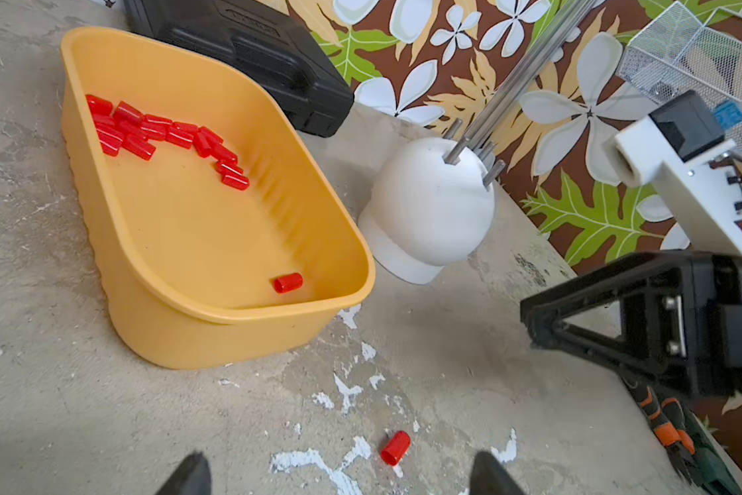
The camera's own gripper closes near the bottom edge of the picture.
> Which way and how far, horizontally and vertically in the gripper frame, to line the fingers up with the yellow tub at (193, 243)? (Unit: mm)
106 millimeters to the left and 62 millimeters down.
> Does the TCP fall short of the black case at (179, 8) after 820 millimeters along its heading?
Nope.
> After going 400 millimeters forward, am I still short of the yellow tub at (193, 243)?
Nope.
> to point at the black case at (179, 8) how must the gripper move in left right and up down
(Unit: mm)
155 millimeters to the left and 70 millimeters up.
